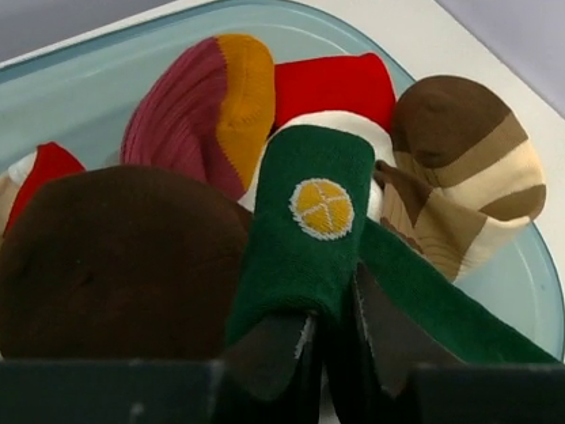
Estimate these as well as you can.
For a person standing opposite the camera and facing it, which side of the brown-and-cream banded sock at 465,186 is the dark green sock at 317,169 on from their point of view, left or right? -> right
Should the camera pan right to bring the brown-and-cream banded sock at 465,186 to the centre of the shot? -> yes
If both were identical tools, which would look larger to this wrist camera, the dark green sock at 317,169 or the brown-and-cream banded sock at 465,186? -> the dark green sock
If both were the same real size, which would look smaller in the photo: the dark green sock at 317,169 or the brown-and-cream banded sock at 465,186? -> the brown-and-cream banded sock
